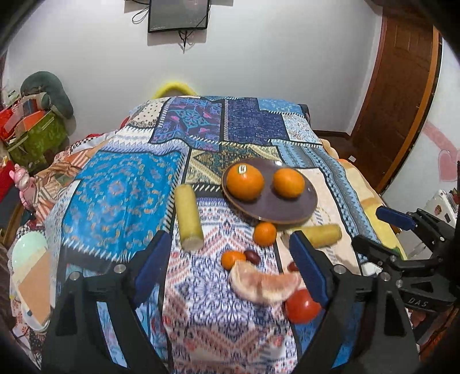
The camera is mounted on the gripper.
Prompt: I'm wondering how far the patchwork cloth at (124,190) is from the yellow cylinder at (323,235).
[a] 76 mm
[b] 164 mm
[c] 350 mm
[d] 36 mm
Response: c

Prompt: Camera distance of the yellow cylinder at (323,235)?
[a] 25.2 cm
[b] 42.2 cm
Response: a

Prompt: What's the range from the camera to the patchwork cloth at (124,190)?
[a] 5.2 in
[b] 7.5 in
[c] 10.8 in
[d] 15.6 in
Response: c

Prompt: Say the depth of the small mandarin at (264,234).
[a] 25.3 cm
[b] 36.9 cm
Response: a

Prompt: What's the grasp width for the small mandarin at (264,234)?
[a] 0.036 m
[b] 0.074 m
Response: a

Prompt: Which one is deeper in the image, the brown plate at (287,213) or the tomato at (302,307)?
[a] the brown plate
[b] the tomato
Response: a

